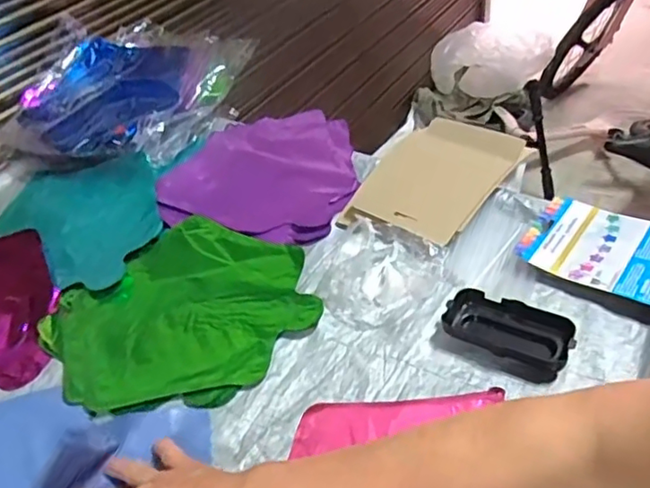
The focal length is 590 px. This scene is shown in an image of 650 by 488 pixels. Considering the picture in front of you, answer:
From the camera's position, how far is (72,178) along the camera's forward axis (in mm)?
806

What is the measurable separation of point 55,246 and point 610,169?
63.15 inches

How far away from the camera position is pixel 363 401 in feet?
1.653

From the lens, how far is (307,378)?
53.1 centimetres

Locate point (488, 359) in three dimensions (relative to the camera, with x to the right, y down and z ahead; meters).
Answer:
(0.144, 0.101, 0.517)

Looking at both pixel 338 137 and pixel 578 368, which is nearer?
pixel 578 368

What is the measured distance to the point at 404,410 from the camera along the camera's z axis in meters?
0.491

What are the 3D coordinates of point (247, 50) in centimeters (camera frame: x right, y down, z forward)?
(-11.7, -29.4, 91.1)

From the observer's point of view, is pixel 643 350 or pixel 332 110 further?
pixel 332 110

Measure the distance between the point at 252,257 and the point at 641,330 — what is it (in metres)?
0.381

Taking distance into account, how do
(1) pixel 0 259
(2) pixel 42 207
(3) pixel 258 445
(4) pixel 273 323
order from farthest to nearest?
(2) pixel 42 207 > (1) pixel 0 259 > (4) pixel 273 323 > (3) pixel 258 445

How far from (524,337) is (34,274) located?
0.526 m

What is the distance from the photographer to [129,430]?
0.512 metres

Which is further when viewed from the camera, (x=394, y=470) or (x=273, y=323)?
(x=273, y=323)

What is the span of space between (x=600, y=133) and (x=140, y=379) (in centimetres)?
169.1

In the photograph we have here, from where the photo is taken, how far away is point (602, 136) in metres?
1.807

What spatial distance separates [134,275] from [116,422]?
182 mm

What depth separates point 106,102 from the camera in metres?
0.820

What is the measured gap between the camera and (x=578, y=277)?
55.3 centimetres

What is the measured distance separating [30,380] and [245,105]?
5.761 feet

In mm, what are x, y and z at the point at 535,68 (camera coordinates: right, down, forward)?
(681, -566, 1888)

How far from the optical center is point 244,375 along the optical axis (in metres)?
0.536

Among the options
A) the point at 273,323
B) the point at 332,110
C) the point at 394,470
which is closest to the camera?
the point at 394,470
